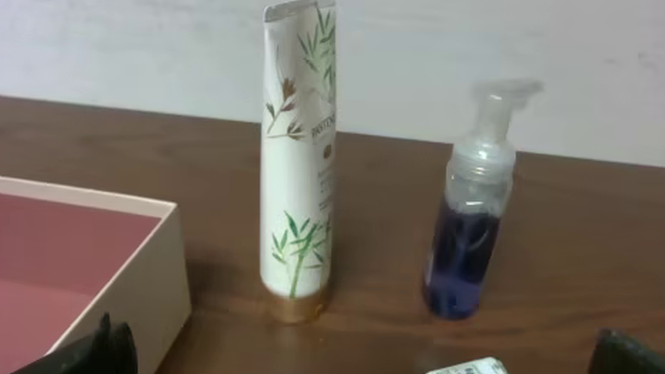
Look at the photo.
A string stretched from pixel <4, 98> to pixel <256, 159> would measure 37.9 cm.
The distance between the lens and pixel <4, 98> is 64.5 cm.
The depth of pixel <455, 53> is 54.6 cm.
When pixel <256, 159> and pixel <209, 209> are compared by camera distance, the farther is pixel <256, 159>.
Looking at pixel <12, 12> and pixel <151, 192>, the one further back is pixel <12, 12>.
